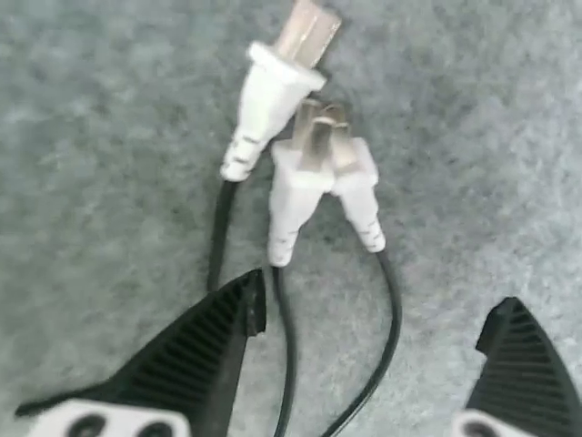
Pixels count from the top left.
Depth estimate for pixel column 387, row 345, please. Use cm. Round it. around 19 cm
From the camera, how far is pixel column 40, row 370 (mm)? around 140 mm
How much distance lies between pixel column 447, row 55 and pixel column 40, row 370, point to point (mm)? around 173 mm
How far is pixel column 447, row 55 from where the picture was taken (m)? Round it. around 0.14 m
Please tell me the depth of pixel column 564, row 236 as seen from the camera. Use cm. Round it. around 19 cm
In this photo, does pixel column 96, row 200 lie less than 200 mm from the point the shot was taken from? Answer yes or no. yes
